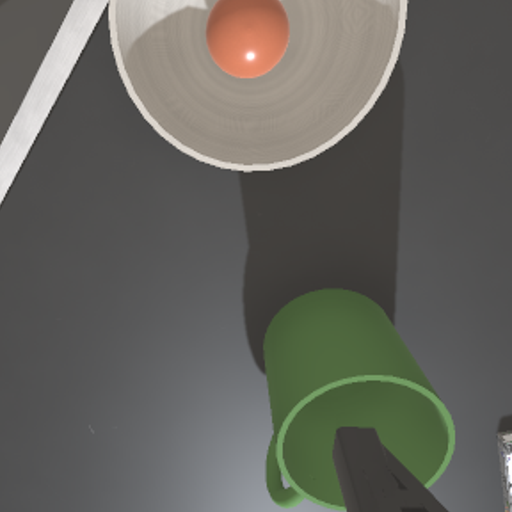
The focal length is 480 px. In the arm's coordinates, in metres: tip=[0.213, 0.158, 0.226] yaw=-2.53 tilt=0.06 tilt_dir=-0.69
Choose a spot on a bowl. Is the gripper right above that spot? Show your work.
Bowl: pixel (320, 63)
Spot straight below the gripper: (205, 195)
Gap right in the image ~ 0.060 m
Gap up in the image ~ 0.073 m
Image right, in the arm's axes = (cos(yaw), sin(yaw)) = (cos(-2.53), sin(-2.53)) = (-0.819, -0.574)
Image up, in the arm's axes = (-sin(yaw), cos(yaw)) = (0.574, -0.819)
Move = gap right * image right + gap up * image up = 0.060 * (-0.819, -0.574) + 0.073 * (0.574, -0.819) = (-0.007, -0.094) m
Target = tip + move = (0.213, 0.158) + (-0.007, -0.094) = (0.206, 0.064) m
Distance to move = sqrt((-0.007)**2 + (-0.094)**2) = 0.094 m
Lined up (within 0.02 m)? 0.094 >= 0.02, so no
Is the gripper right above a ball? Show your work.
Ball: pixel (248, 31)
Spot straight below the gripper: (205, 195)
Gap right in the image ~ 0.020 m
Gap up in the image ~ 0.085 m
Image right, in the arm's axes = (cos(yaw), sin(yaw)) = (cos(-2.53), sin(-2.53)) = (-0.819, -0.574)
Image up, in the arm's axes = (-sin(yaw), cos(yaw)) = (0.574, -0.819)
Move = gap right * image right + gap up * image up = 0.020 * (-0.819, -0.574) + 0.085 * (0.574, -0.819) = (0.032, -0.081) m
Target = tip + move = (0.213, 0.158) + (0.032, -0.081) = (0.245, 0.077) m
Distance to move = sqrt(0.032**2 + (-0.081)**2) = 0.087 m
Lined up (within 0.02 m)? 0.087 >= 0.02, so no
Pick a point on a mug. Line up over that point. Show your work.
Mug: pixel (326, 358)
Spot straight below the gripper: (205, 195)
Gap right in the image ~ 0.063 m
Gap up in the image ~ -0.063 m
Image right, in the arm's axes = (cos(yaw), sin(yaw)) = (cos(-2.53), sin(-2.53)) = (-0.819, -0.574)
Image up, in the arm's axes = (-sin(yaw), cos(yaw)) = (0.574, -0.819)
Move = gap right * image right + gap up * image up = 0.063 * (-0.819, -0.574) + (-0.063) * (0.574, -0.819) = (-0.088, 0.015) m
Target = tip + move = (0.213, 0.158) + (-0.088, 0.015) = (0.125, 0.173) m
Distance to move = sqrt((-0.088)**2 + 0.015**2) = 0.089 m
Already lined up (within 0.02 m)? 0.089 >= 0.02, so no
